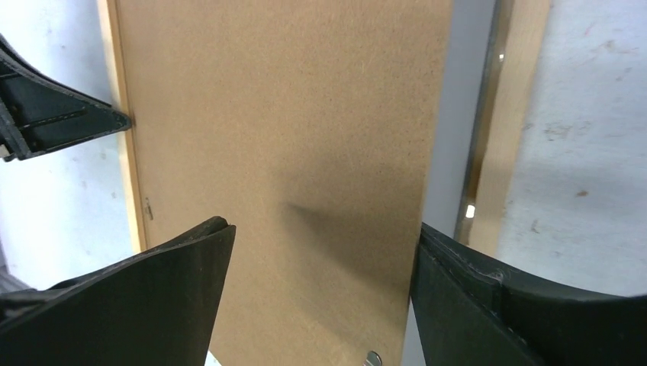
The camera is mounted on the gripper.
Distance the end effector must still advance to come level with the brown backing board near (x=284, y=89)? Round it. approx. 5 centimetres
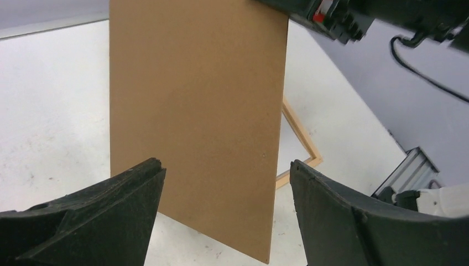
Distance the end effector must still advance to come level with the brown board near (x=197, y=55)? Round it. approx. 15 centimetres
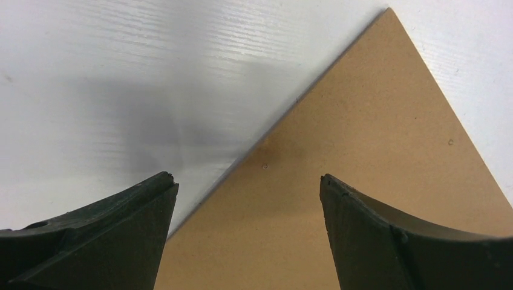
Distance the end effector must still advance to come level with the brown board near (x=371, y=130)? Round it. approx. 4 centimetres
